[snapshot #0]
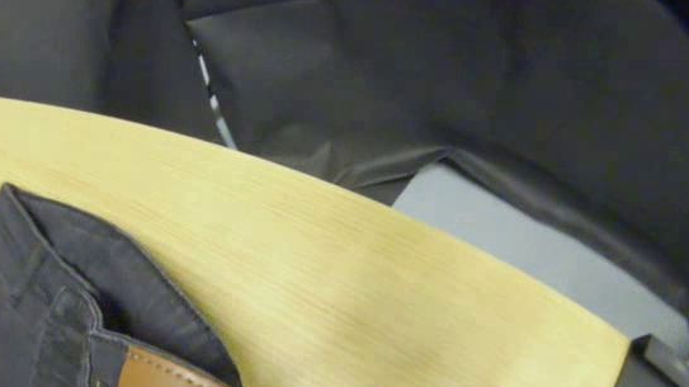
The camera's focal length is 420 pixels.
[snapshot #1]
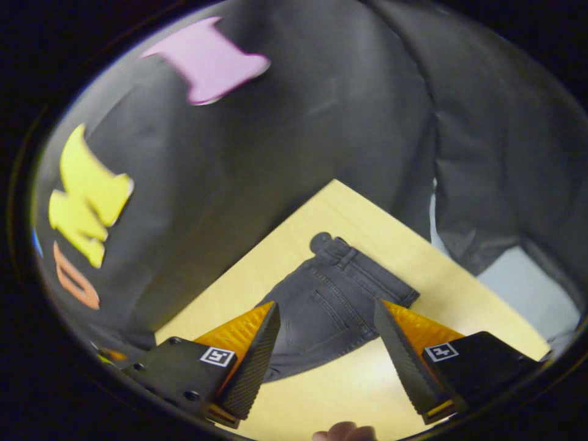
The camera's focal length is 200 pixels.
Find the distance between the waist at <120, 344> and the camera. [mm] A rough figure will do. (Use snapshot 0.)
106 mm
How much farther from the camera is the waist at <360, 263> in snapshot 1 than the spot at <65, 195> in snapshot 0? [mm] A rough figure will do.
65 mm
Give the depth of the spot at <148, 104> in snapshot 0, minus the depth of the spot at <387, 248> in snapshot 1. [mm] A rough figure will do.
362 mm
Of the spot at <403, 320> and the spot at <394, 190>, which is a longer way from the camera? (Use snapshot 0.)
the spot at <394, 190>
